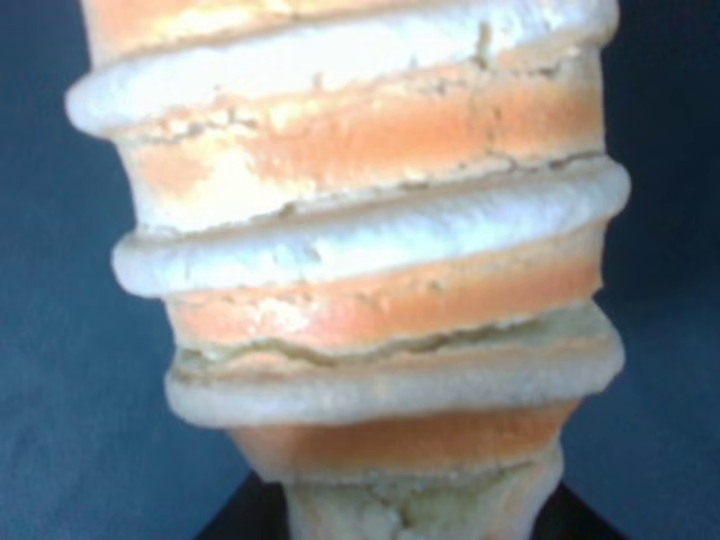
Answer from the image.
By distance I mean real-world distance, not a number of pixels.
Operator: Between pixel (636, 183) and pixel (628, 330), what's the distance?
Robot: 1.5 inches
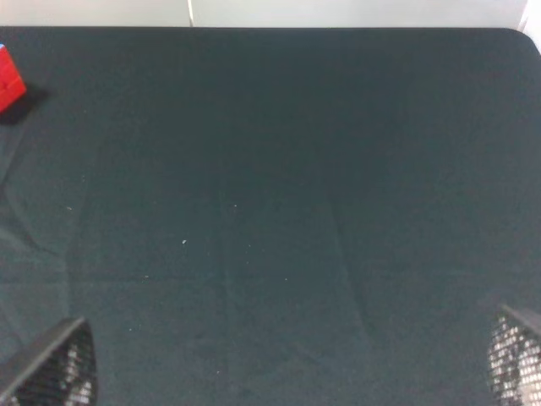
Operator: Between pixel (359, 239) and pixel (486, 238), what's the distance?
Robot: 4.3 inches
